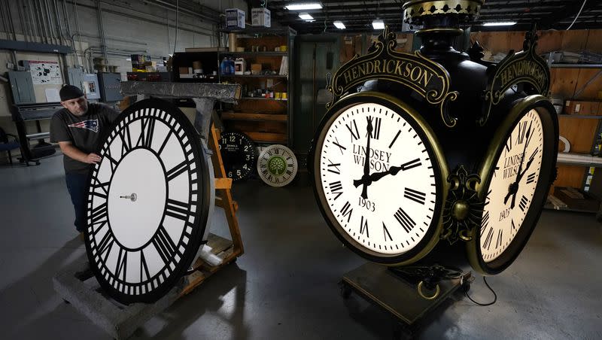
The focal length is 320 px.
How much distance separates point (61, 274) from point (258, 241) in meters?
1.45

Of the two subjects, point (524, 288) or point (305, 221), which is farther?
point (305, 221)

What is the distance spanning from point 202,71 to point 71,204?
2.60m

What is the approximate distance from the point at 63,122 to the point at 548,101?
3.03 m

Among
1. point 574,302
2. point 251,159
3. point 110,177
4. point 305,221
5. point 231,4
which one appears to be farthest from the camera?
point 231,4

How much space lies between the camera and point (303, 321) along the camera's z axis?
1932 mm

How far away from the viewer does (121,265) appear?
4.95ft

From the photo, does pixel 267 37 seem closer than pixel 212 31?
Yes

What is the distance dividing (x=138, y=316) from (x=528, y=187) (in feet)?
6.42

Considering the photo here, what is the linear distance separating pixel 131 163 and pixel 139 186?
13 centimetres

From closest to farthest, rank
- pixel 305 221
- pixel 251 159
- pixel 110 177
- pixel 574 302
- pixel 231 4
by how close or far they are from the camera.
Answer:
1. pixel 110 177
2. pixel 574 302
3. pixel 305 221
4. pixel 251 159
5. pixel 231 4

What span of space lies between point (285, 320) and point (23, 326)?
61.4 inches

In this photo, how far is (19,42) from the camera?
17.0 feet

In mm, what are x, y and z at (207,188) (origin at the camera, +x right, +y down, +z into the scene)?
(-370, 73, 1252)

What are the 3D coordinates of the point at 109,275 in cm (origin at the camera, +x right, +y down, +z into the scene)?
(-94, 52, 156)

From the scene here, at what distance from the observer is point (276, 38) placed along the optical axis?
195 inches

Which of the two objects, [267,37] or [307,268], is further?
[267,37]

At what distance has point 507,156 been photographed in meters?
0.85

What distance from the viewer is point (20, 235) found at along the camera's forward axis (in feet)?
9.82

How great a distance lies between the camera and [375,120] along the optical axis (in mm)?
896

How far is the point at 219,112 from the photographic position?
5.10 m

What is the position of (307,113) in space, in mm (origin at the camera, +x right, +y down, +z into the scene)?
(99, -872, 4926)

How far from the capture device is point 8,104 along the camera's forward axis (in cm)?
545
